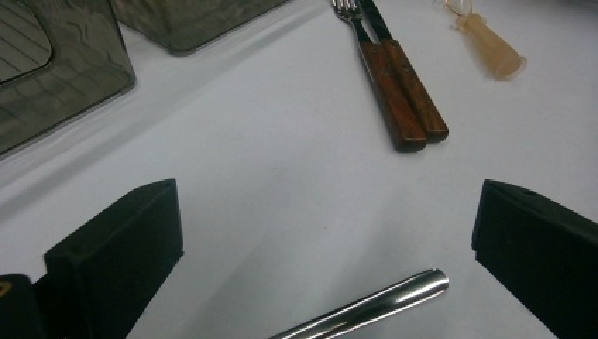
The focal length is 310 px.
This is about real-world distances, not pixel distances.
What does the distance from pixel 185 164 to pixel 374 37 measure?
0.587 ft

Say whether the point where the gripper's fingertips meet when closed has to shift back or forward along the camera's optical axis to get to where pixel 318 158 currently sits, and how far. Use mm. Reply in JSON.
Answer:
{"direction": "forward", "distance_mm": 48}

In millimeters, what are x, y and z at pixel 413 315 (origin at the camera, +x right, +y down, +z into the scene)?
(45, 57, 117)

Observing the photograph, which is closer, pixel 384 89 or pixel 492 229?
pixel 492 229

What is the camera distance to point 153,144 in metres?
0.154

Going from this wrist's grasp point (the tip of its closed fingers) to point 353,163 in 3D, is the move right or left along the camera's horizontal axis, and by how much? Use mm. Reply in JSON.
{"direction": "right", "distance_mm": 19}

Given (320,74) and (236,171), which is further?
(320,74)

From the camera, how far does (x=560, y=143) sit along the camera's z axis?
0.192 m

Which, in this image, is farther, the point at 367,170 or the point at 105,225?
the point at 367,170

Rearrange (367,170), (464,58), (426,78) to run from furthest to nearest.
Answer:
(464,58)
(426,78)
(367,170)

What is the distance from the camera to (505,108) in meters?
0.208

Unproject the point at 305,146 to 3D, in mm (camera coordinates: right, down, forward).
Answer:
(4, -12, 165)

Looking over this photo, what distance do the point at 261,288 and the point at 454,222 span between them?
0.096 m

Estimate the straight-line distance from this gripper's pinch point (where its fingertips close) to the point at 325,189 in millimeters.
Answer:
37

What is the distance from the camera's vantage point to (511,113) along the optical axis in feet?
0.675

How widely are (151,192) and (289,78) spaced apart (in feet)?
0.462

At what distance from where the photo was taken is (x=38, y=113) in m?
0.141

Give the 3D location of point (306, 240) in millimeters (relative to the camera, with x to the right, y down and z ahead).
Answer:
(4, 31, 132)

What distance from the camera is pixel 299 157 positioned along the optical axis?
160 millimetres

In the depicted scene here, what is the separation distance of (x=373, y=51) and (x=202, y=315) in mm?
191

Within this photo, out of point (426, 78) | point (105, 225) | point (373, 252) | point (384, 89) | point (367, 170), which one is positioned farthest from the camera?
point (426, 78)

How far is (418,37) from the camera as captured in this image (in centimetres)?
25.6

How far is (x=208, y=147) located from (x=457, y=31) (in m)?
0.247

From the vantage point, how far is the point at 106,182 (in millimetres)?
137

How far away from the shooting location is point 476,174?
167 millimetres

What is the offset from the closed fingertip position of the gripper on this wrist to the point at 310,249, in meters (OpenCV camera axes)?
(-0.005, 0.027, 0.017)

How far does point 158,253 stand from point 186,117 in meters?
0.106
